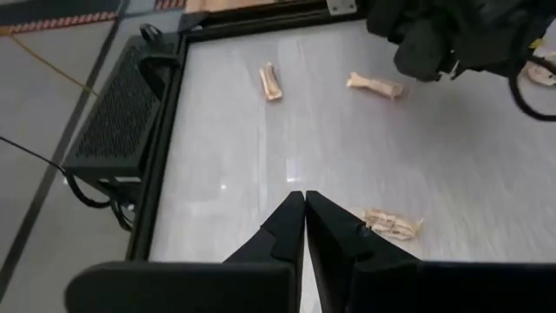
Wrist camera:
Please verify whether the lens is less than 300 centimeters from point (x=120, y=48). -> yes
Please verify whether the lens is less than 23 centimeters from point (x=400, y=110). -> no
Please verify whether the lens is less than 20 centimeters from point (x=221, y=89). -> no
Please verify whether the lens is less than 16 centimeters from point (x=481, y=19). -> no
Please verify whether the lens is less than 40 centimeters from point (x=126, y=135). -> no
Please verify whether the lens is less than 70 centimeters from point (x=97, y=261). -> no
